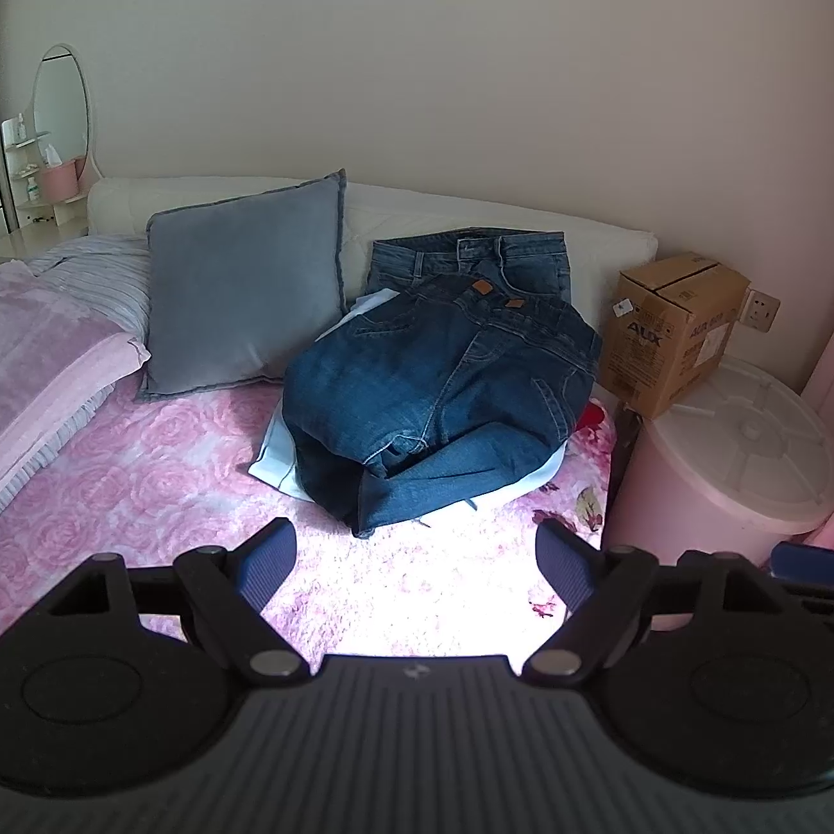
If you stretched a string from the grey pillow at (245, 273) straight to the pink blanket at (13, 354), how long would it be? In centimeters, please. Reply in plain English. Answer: Straight-line distance, the grey pillow at (245, 273) to the pink blanket at (13, 354): 44.7 centimeters.
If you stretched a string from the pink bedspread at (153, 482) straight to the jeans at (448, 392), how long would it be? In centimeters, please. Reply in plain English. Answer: Straight-line distance, the pink bedspread at (153, 482) to the jeans at (448, 392): 48.4 centimeters.
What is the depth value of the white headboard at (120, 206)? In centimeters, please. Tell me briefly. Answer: The depth of the white headboard at (120, 206) is 105.1 centimeters.
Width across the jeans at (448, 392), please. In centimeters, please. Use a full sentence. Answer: Side to side, the width of the jeans at (448, 392) is about 47.0 centimeters.
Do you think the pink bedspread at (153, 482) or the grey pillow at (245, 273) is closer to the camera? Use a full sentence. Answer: Measured from the camera, the closer of the pink bedspread at (153, 482) and the grey pillow at (245, 273) is the pink bedspread.
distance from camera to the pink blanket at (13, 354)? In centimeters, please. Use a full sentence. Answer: Seen from the camera, the pink blanket at (13, 354) lies at a depth of 57.3 centimeters.
